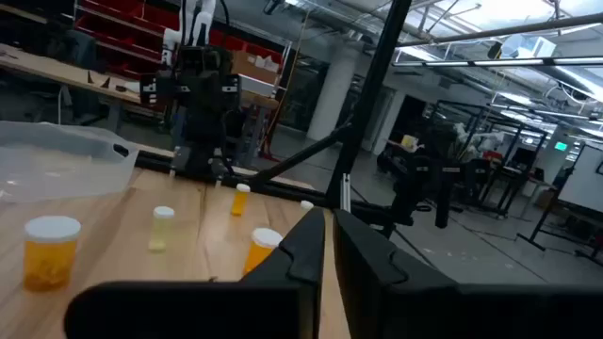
Input: What's the z-distance of the round white cap seen at column 267, row 236 from the camera in centimeters? Digits only.
Output: 43.2
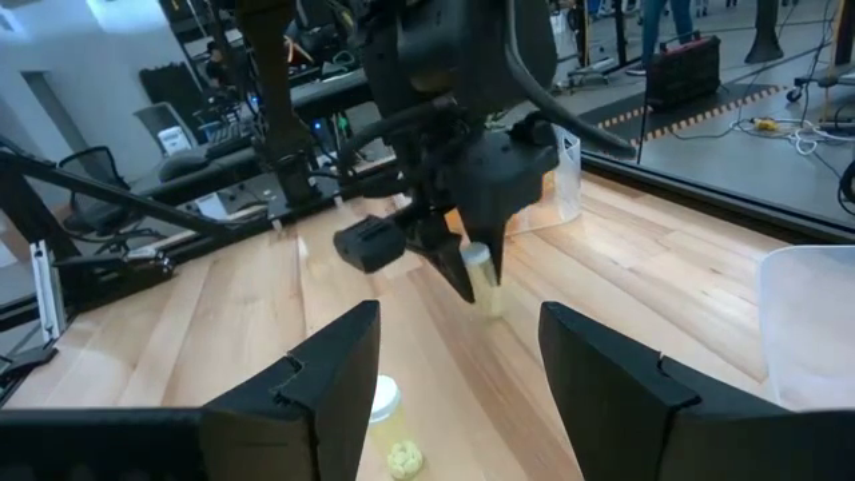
Input: What's the z-distance of the white cap seen at column 388, row 393 from the camera in centimeters? Digits only.
Output: 23.5
